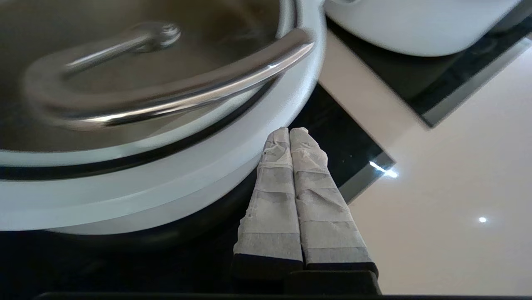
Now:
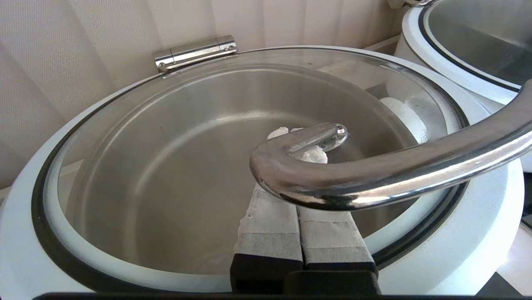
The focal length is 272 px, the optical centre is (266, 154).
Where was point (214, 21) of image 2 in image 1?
out of view
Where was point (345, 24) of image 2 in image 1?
out of view
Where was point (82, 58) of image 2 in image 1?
out of view
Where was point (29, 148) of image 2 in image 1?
out of view
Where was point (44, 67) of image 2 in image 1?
out of view
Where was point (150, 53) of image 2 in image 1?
out of view
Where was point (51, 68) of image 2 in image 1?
out of view
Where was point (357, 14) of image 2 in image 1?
out of view
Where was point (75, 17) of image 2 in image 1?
out of view
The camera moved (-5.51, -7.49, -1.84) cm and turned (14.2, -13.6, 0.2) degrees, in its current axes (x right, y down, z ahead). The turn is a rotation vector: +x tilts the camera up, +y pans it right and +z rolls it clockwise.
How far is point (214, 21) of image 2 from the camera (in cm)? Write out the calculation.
Same point in image 1: out of view, so can't triangulate
Depth by eye ≈ 37.2 cm
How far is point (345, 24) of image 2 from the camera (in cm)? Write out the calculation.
Same point in image 1: out of view, so can't triangulate
Depth by eye ≈ 47.9 cm
